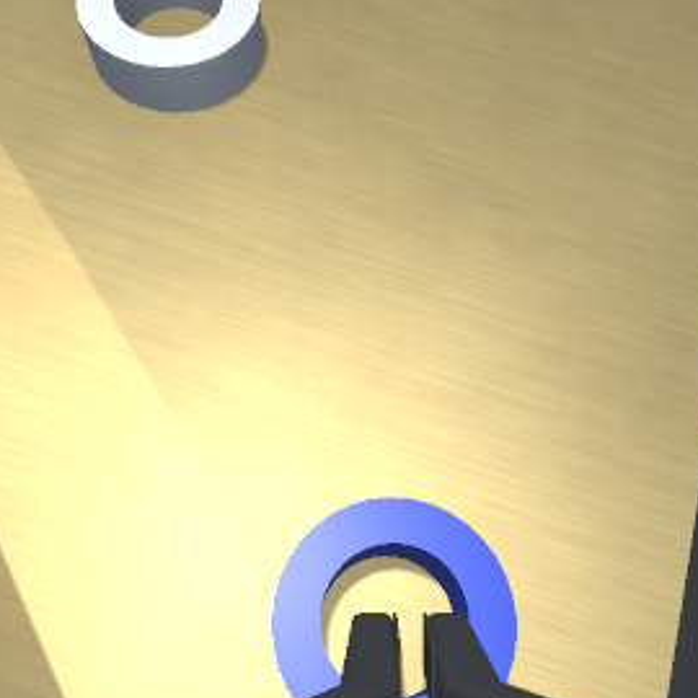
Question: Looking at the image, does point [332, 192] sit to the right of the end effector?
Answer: no

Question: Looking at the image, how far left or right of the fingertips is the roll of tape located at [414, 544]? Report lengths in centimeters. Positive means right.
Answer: +0.2

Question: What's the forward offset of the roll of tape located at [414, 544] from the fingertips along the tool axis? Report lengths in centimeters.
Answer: 1.7

